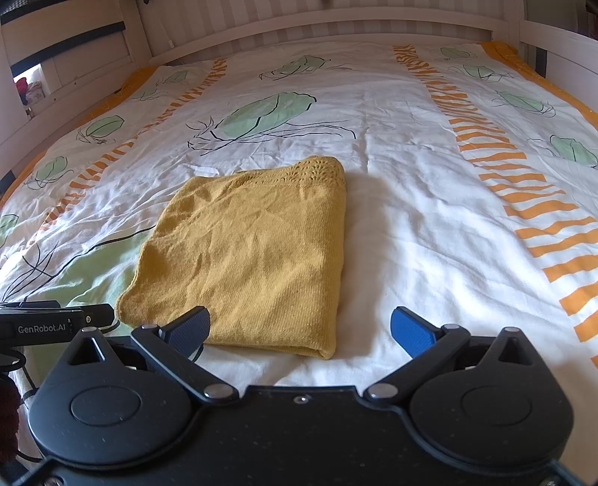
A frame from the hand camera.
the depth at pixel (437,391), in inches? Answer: About 2.1 in
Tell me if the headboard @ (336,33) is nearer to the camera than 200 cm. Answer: Yes
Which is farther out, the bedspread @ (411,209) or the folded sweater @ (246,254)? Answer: The bedspread
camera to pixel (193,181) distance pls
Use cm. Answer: About 34.0 cm
